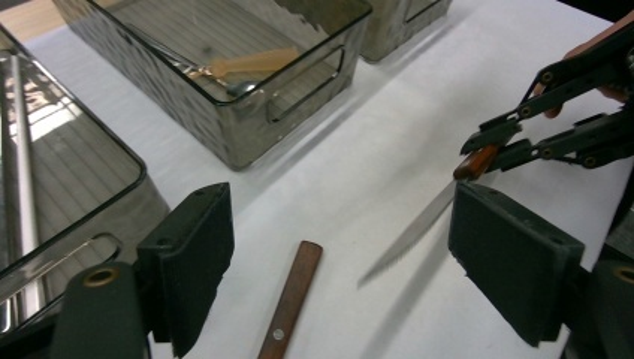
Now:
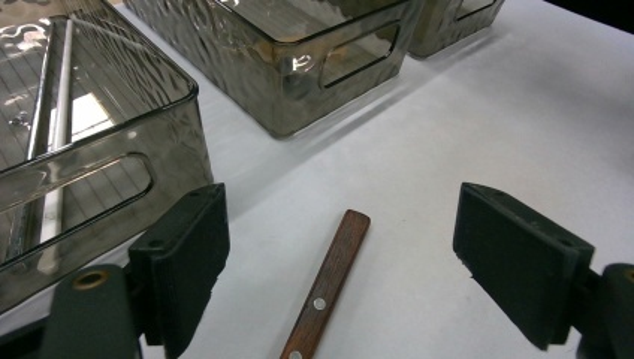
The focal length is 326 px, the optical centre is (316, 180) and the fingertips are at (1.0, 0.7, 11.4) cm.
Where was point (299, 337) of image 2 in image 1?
out of view
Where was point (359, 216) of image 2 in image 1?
[312, 246]
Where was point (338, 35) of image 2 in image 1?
[281, 78]
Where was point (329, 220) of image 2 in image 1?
[286, 251]
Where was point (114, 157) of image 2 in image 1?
[83, 241]
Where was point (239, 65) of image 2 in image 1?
[190, 109]
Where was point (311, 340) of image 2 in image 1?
out of view
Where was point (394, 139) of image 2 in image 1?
[346, 158]
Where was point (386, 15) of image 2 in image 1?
[328, 47]
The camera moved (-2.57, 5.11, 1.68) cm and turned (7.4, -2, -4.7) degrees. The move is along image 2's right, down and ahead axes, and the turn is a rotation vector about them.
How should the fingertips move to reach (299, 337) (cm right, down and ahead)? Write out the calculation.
In image 1: out of view, so can't triangulate
Depth by eye ≈ 15.1 cm
Right of the camera = (x − centre x) × depth ÷ focal length = (299 − 316) × 15.1 ÷ 326 = -0.8 cm
Down from the camera = (y − centre y) × depth ÷ focal length = (337 − 180) × 15.1 ÷ 326 = 7.3 cm
Offset = (right, down, depth) − fingertips = (-0.8, 7.3, 15.1) − (1.0, 0.7, 11.4) = (-1.8, 6.6, 3.7) cm
Would closing now pinch that exact spot? no
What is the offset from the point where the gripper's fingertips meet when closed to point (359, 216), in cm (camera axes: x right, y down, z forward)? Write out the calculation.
In image 1: (312, 246)
Lens distortion: small
With the camera's turn undone = (312, 246) rotated by (-7.4, 2, 4.7) degrees = (316, 291)
Parallax in y = 291 − 216 = 75 px
Pixels from centre = 291 − 180 = 111 px
Depth = (focal length × move down − pixels from centre × move ahead) ÷ parallax = (326 × 5.11 − 111 × 1.68) ÷ 75 = (1665.86 − 186.48) ÷ 75 = 1479.38 ÷ 75 = 19.7 cm
Right of the camera = (x − centre x) × depth ÷ focal length = (359 − 316) × 19.7 ÷ 326 = 2.6 cm
Down from the camera = (y − centre y) × depth ÷ focal length = (216 − 180) × 19.7 ÷ 326 = 2.2 cm
Offset = (right, down, depth) − fingertips = (2.6, 2.2, 19.7) − (1.0, 0.7, 11.4) = (1.6, 1.5, 8.3) cm
Would closing now pinch that exact spot? no
